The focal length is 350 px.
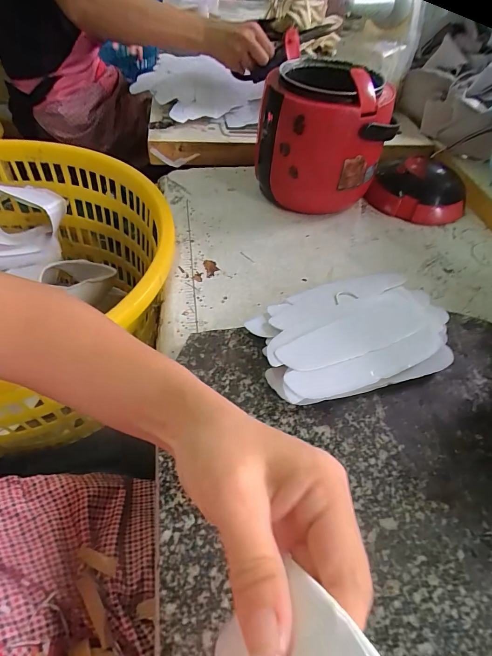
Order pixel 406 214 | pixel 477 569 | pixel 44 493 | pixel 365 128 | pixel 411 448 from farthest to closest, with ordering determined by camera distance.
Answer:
1. pixel 406 214
2. pixel 365 128
3. pixel 44 493
4. pixel 411 448
5. pixel 477 569

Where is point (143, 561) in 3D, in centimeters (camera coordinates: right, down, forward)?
(-9.9, 22.5, 33.9)

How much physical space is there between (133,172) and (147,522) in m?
0.488

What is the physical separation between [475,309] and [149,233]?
1.527 ft

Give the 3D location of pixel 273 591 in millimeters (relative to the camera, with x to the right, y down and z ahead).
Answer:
(9, 87, 116)

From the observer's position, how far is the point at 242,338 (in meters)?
0.370

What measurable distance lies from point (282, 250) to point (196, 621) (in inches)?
15.96

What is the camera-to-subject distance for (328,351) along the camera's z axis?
1.094 feet

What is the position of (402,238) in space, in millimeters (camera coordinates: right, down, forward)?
(233, -133, 524)

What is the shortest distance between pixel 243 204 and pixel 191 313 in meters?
0.237

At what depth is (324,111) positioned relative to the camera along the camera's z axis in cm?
44.4

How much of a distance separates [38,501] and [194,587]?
0.204 m

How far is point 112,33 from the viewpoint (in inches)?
27.86

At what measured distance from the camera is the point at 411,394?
0.339m

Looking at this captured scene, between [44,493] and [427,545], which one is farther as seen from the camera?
[44,493]

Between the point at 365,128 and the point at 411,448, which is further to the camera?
the point at 365,128

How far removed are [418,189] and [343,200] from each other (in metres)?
0.132

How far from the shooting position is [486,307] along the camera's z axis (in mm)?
449

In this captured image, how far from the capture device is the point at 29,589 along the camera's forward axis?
0.297 metres

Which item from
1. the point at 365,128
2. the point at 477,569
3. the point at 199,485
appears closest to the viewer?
the point at 199,485

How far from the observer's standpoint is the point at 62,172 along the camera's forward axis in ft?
1.964

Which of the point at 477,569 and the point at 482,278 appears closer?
the point at 477,569

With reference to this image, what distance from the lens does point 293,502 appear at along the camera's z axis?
0.445 feet
